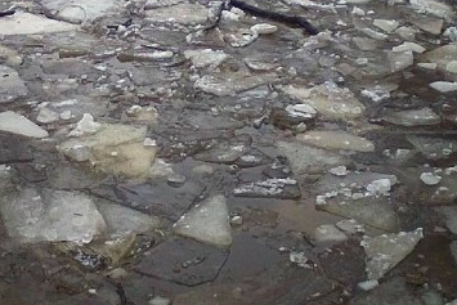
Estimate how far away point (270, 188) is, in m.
3.609
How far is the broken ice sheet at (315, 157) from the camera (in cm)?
390.2
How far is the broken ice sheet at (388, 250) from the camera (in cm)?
313.3
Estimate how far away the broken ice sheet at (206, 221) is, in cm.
332.6
